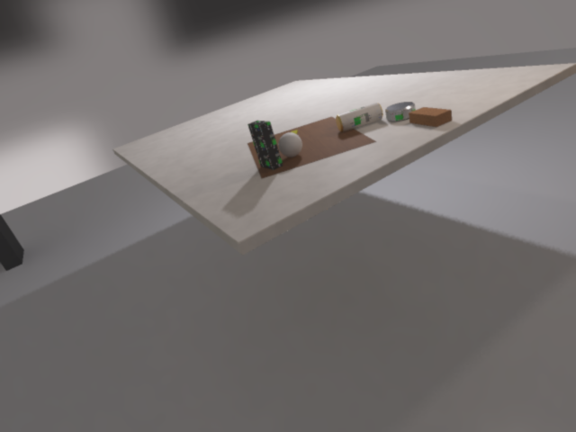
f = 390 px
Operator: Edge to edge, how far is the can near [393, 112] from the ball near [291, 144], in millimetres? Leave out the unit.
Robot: 273
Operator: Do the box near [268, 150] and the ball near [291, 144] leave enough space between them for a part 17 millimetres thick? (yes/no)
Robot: yes
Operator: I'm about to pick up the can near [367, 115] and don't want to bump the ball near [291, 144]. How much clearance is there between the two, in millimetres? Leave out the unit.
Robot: 146
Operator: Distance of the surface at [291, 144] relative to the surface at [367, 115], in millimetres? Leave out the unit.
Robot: 270
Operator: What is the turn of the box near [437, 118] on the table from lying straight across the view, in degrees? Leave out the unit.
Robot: 66
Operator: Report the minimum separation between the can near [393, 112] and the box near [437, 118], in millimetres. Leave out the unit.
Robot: 32
